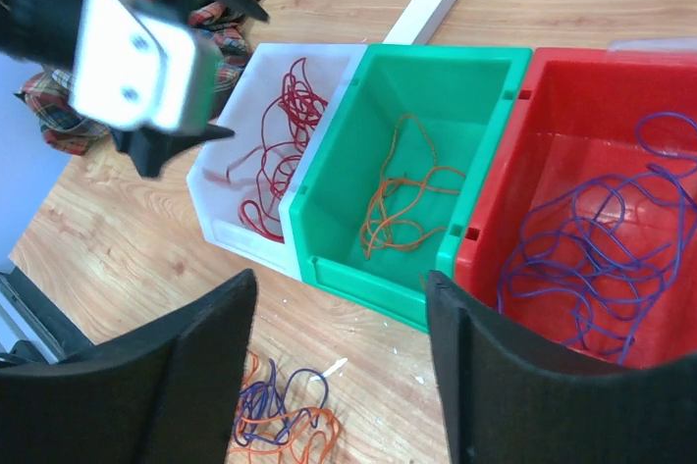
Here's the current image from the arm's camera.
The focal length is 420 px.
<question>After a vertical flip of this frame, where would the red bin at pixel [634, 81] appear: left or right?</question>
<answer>Right</answer>
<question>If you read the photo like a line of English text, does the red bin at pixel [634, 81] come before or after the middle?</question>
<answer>After</answer>
